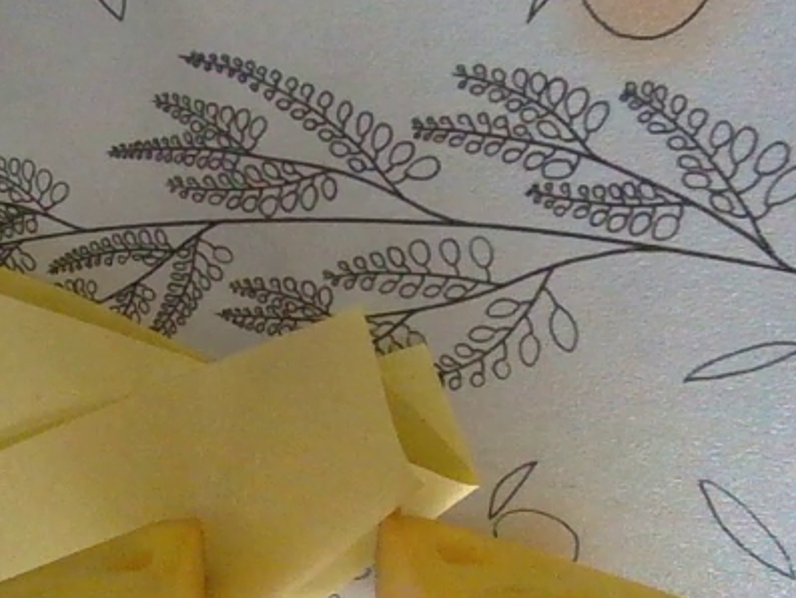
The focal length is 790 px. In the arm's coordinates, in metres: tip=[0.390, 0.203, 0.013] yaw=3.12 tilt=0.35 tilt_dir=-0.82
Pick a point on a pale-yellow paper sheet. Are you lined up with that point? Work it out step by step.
Pale-yellow paper sheet: at (277, 444)
Where the gripper would land: (296, 556)
Offset right in the picture ≈ -0.001 m
Offset up in the picture ≈ 0.016 m
Picture right, in the arm's axes = (cos(yaw), sin(yaw)) = (cos(3.12), sin(3.12)) = (-1.000, 0.022)
Picture up, in the arm's axes = (-sin(yaw), cos(yaw)) = (-0.022, -1.000)
Move = offset right · picture right + offset up · picture up = -0.001 · (-1.000, 0.022) + 0.016 · (-0.022, -1.000) = (0.001, -0.016) m
New position = tip + move = (0.390, 0.203) + (0.001, -0.016) = (0.391, 0.187) m
Distance to move = √(0.001² + (-0.016)²) = 0.016 m
Lined up (within 0.02 m)? 0.016 < 0.02, so yes
